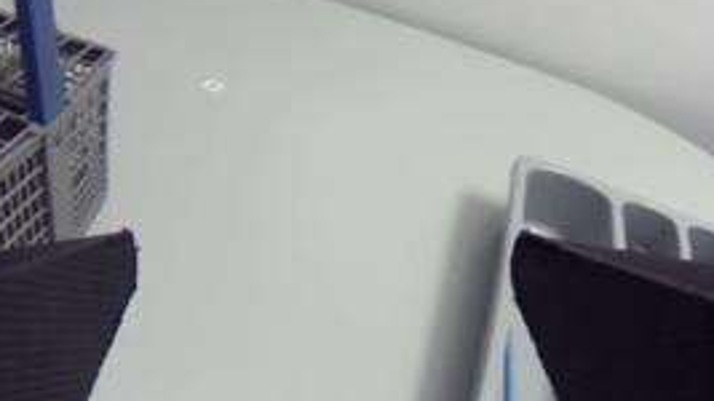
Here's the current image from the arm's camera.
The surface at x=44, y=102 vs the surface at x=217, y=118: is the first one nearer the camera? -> Yes
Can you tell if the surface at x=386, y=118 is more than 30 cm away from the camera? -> Yes
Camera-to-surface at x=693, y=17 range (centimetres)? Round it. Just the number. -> 66
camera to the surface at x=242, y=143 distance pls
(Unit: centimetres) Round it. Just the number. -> 49
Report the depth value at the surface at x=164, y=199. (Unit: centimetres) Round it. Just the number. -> 42
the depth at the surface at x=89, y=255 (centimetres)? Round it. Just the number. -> 8
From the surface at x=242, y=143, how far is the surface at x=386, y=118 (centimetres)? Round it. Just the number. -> 15
